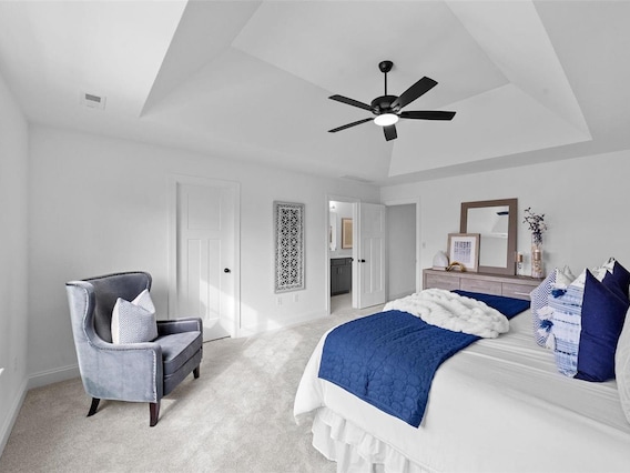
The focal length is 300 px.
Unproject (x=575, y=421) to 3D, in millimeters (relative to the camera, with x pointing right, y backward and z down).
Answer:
(893, -993, 633)

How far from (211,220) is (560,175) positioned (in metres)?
4.44

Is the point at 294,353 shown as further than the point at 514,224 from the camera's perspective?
No

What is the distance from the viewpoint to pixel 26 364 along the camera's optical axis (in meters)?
2.74

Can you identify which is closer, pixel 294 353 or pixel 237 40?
pixel 237 40

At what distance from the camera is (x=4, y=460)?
190 centimetres

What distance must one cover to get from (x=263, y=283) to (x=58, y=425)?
94.2 inches

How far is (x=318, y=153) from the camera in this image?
12.7 feet

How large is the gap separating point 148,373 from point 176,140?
2.24 meters

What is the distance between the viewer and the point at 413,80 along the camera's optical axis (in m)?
2.94

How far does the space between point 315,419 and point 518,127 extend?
3.57m

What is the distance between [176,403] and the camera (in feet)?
8.03

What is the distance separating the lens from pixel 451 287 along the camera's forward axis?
4328 mm

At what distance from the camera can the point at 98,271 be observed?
311cm

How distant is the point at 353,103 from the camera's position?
7.51 ft

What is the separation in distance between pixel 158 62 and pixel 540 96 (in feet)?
10.2

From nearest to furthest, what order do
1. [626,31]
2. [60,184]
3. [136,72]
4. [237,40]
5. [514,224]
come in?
[626,31] < [136,72] < [237,40] < [60,184] < [514,224]

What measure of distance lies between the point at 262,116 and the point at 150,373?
8.28ft

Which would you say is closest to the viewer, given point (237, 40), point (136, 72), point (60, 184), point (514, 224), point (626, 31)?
point (626, 31)

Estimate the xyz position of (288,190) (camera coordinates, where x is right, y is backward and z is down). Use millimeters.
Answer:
(-370, -4491, -678)

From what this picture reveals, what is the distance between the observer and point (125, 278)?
2.88m

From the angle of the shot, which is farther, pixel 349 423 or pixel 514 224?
pixel 514 224

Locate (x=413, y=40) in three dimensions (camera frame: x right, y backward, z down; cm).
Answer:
(78, -236, -155)
